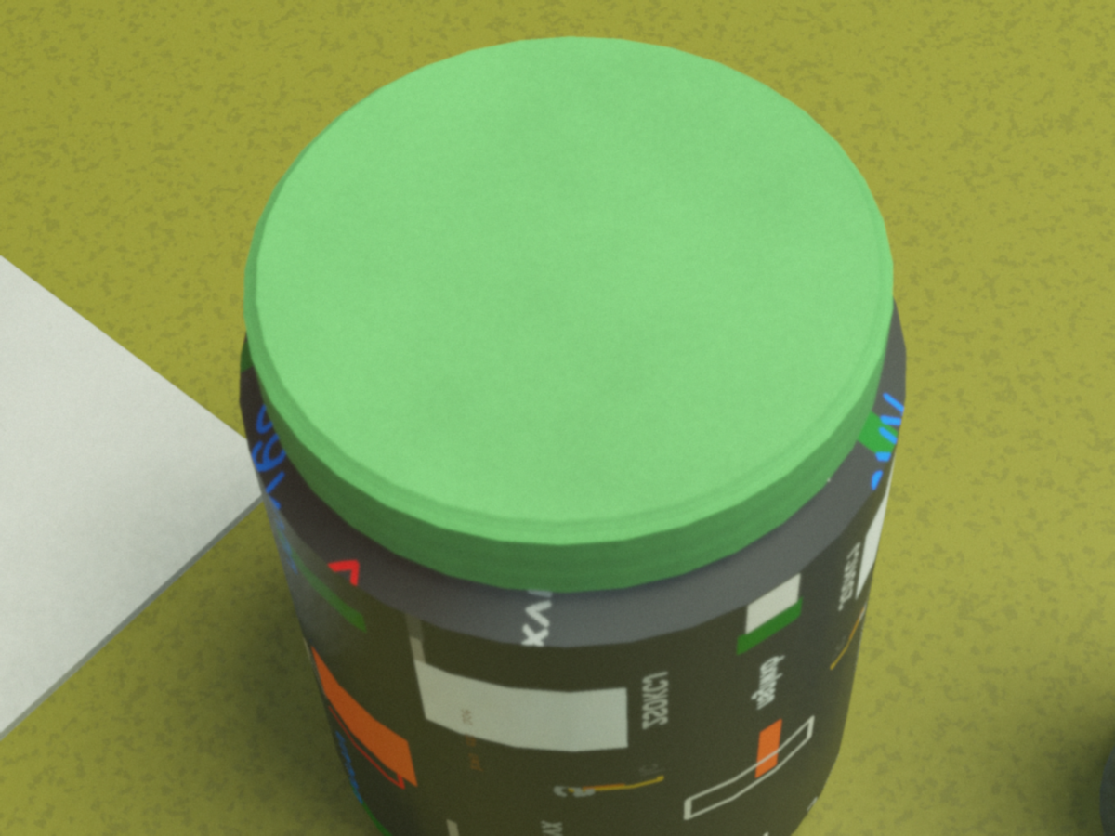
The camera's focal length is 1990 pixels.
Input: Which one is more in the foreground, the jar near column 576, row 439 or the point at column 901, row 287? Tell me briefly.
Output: The jar near column 576, row 439.
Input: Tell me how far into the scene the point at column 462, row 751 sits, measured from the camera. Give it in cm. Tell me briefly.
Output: The camera is 27.2 centimetres from the point at column 462, row 751.
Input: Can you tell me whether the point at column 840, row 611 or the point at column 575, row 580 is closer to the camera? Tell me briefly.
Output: Going with the point at column 575, row 580.
